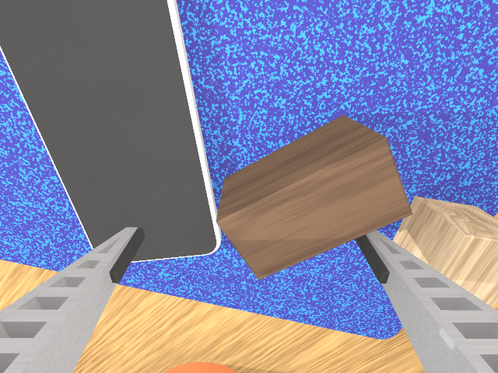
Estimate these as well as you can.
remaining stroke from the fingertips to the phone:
2.3 centimeters
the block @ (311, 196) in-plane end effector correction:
right 2.2 centimeters, up 2.3 centimeters
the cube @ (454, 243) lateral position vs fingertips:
right 8.7 centimeters
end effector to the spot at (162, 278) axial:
2.9 centimeters
